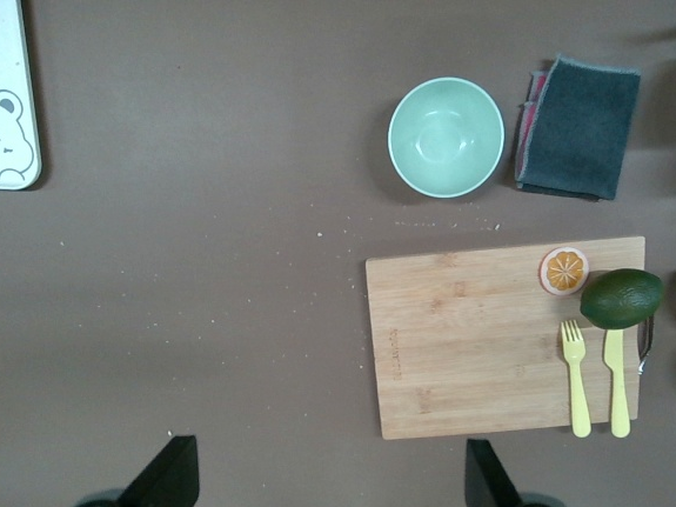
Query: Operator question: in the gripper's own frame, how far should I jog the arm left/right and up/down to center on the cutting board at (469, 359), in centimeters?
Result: You'd move 14.2 cm right and 7.8 cm down.
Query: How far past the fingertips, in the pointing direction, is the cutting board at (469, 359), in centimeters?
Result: 38.9 cm ahead.
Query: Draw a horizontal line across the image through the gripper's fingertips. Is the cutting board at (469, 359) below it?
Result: No.
